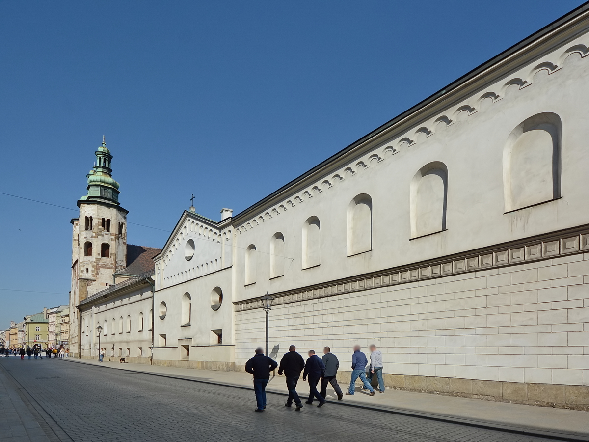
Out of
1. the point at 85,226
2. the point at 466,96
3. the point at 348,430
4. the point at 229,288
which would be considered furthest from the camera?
the point at 85,226

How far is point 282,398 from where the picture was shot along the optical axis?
45.1ft

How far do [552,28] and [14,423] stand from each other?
1481 centimetres

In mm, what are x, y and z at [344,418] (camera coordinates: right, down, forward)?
(1050, 4164, 9945)

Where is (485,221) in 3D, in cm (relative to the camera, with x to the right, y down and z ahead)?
(509, 1, 1256)

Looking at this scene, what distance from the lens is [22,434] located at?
27.7ft

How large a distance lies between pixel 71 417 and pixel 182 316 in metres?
21.6

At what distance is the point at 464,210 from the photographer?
13.2m

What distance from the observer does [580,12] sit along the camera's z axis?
1070cm

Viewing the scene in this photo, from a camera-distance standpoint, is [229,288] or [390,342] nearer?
[390,342]

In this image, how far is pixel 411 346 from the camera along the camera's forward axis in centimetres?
1424

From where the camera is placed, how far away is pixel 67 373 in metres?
26.3

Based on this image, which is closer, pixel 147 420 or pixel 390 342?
pixel 147 420

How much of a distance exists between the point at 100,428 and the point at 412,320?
9.11 meters

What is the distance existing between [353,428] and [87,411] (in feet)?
21.1

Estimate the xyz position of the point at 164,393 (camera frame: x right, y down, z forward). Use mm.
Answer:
(-4151, 5481, 15031)

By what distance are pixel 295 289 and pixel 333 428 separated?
11759 millimetres

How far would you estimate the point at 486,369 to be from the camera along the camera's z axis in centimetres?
1195

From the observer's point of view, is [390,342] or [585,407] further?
[390,342]

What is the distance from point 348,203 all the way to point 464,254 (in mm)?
5894

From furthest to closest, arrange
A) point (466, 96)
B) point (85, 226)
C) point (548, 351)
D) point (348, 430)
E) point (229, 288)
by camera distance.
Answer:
1. point (85, 226)
2. point (229, 288)
3. point (466, 96)
4. point (548, 351)
5. point (348, 430)

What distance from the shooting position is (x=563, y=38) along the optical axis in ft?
36.7

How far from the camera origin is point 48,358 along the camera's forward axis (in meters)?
59.4
